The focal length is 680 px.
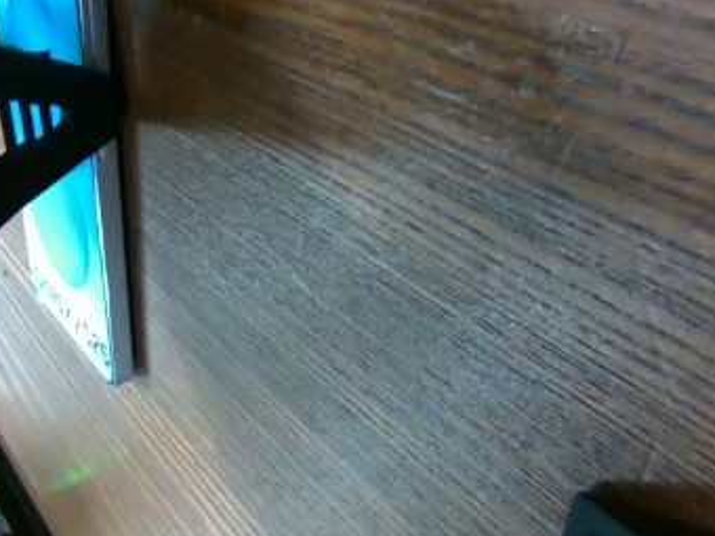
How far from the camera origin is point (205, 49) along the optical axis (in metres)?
0.133

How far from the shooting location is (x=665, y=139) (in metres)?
0.080

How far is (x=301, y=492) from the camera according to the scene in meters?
0.157

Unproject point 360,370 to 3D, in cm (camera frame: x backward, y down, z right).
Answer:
(-12.8, 1.9, 0.0)

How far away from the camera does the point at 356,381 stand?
130 millimetres

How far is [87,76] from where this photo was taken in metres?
0.149

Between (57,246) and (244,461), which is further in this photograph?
(57,246)

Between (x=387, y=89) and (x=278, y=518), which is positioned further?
(x=278, y=518)

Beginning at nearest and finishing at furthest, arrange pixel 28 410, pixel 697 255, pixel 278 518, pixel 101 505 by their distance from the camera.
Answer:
1. pixel 697 255
2. pixel 278 518
3. pixel 101 505
4. pixel 28 410

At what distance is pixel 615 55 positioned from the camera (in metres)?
0.081

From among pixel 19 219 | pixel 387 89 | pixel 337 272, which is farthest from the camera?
pixel 19 219

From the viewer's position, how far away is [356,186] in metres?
0.115

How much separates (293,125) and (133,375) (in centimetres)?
12.5

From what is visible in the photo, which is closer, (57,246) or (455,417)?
(455,417)

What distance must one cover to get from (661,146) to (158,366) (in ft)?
0.503

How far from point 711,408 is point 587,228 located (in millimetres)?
25

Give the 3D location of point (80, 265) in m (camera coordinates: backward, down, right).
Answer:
(-0.197, -0.001, -0.084)

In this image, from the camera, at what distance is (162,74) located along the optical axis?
147mm

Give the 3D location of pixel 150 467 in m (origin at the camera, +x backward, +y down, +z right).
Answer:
(-0.226, 0.069, -0.071)

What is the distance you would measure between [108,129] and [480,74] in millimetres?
100

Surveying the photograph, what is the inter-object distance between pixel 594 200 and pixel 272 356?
81 mm

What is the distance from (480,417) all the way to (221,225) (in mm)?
69

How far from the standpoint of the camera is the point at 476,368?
0.108 m
